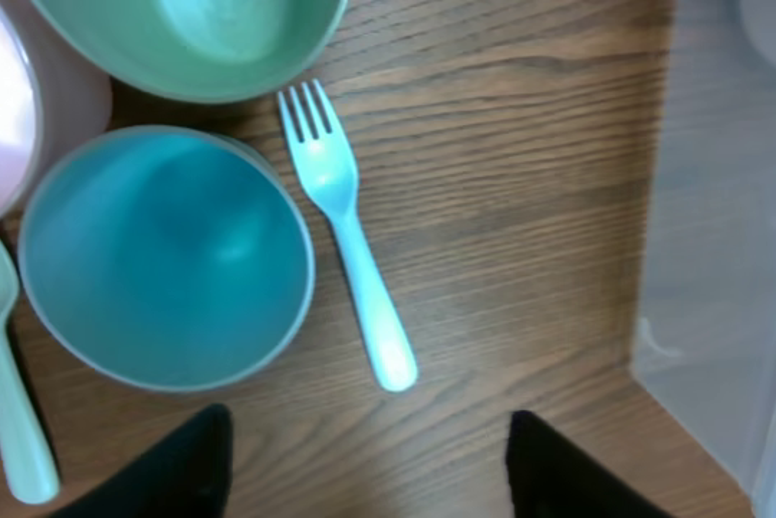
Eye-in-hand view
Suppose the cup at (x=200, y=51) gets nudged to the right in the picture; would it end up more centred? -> Yes
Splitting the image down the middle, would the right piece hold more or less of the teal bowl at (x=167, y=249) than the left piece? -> Less
